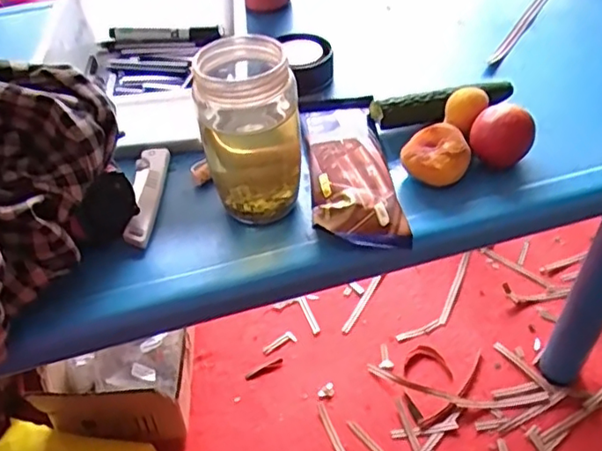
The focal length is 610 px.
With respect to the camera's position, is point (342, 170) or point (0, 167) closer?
point (0, 167)

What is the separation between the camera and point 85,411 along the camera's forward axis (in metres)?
0.738

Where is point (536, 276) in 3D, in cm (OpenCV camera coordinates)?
(41.2, 8.9, 106.9)

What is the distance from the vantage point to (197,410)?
2.931 ft

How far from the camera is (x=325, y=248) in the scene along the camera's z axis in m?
0.482

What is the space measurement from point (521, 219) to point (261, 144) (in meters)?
0.232

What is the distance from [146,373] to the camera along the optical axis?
86.7 centimetres

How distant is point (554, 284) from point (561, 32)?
0.482 meters

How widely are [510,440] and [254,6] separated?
2.206 ft

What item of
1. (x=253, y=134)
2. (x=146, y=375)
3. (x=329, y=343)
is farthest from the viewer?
(x=329, y=343)

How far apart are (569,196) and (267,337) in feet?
1.878

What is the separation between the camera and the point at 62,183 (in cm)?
41.9

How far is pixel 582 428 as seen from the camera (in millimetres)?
866

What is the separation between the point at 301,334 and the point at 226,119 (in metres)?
0.592

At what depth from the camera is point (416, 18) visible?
44.95 inches

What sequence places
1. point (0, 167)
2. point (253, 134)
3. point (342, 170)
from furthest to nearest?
point (342, 170) > point (253, 134) > point (0, 167)

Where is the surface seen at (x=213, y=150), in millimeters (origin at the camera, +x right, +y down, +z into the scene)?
(-71, -61, 495)

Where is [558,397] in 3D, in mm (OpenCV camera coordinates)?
(378, 253, 897)

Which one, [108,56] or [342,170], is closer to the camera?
[342,170]

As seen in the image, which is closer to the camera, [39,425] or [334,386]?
[39,425]

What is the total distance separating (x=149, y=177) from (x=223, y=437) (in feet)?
1.580

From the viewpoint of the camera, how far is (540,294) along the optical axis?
1.032 metres

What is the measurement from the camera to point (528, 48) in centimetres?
69.3
